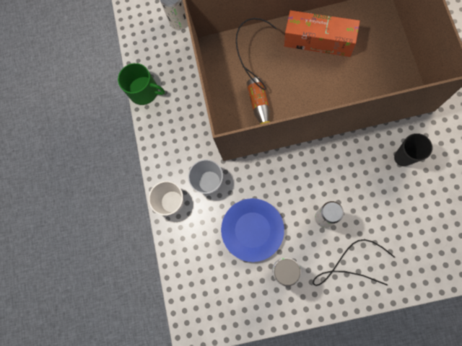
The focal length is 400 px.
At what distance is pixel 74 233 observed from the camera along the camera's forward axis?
1.83 metres

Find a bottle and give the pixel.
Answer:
(258, 101)

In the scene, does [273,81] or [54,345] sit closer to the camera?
[273,81]

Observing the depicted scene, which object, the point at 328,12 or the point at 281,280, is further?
the point at 328,12

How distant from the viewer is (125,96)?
6.393 feet

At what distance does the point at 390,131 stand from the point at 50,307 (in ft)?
5.14

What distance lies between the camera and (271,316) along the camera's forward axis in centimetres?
103.0

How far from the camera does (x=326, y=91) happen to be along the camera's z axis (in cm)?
114.3

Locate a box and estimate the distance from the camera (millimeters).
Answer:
[321,33], 1100 millimeters

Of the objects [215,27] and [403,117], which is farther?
[215,27]

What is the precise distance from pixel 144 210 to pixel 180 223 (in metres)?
0.76

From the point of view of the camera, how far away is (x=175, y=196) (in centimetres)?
111.6

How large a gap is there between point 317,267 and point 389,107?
0.44m

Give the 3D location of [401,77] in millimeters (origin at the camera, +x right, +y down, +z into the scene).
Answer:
(481, -270, 1132)

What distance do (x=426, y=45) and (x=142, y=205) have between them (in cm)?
129.2

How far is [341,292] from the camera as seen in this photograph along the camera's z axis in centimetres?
102.8

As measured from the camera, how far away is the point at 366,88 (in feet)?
3.72

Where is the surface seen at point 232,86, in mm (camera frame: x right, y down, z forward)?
(3, -252, 1172)

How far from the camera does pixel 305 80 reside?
1156mm
